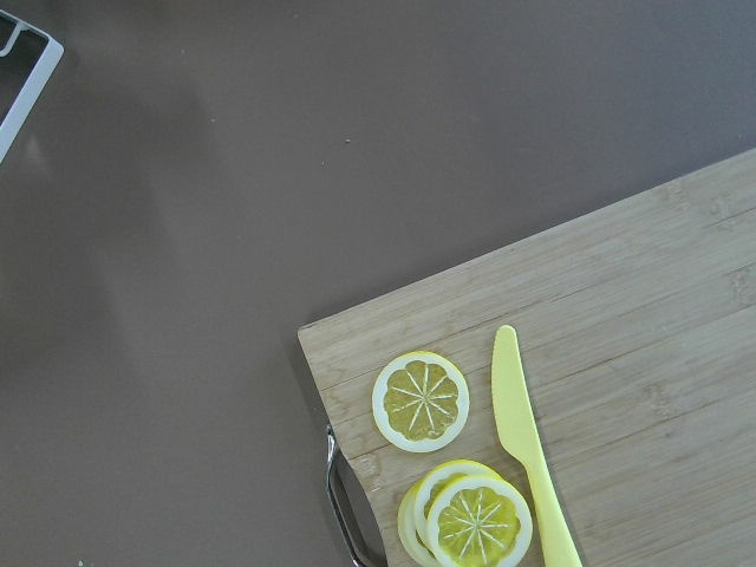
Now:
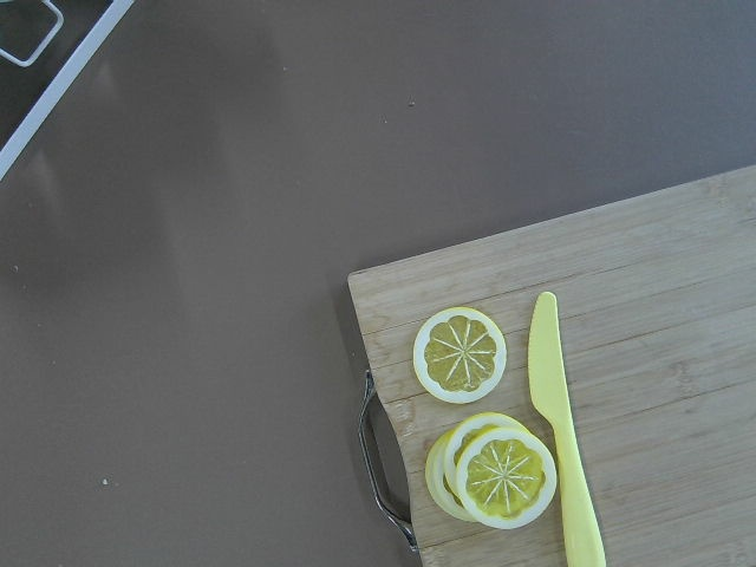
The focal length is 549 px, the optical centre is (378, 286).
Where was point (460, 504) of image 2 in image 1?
[435, 559]
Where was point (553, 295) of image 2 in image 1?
[512, 329]
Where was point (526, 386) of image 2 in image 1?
[493, 427]
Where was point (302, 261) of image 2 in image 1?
[252, 319]
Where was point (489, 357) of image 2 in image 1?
[451, 400]
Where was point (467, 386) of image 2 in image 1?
[431, 434]
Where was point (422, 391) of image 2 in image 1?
[386, 443]
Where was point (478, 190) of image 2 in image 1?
[426, 224]
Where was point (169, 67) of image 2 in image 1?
[97, 134]
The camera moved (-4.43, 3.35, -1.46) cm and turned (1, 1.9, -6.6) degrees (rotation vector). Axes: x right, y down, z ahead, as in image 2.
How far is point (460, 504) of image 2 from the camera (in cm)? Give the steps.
In image 1: (435, 559)
Lens distortion: small
Without the rotation = (435, 559) rotated by (-1, -1.9, 6.6) degrees = (385, 574)
Disparity in x = 385 - 460 = -75 px
Pixels from centre = 385 - 378 = 7 px
Depth = (focal length × move right - pixels from centre × move ahead) / disparity = (549 × (-4.43) - 7 × (-1.46)) / (-75) = (-2432.07 - (-10.22)) / (-75) = -2421.85 / (-75) = 32.3 cm
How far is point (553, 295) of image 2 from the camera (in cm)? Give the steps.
In image 1: (512, 329)
Lens distortion: small
Without the rotation = (512, 329) rotated by (-1, -1.9, 6.6) degrees = (487, 352)
Disparity in x = 487 - 553 = -66 px
Pixels from centre = 487 - 378 = 109 px
Depth = (focal length × move right - pixels from centre × move ahead) / disparity = (549 × (-4.43) - 109 × (-1.46)) / (-66) = (-2432.07 - (-159.14)) / (-66) = -2272.93 / (-66) = 34.4 cm
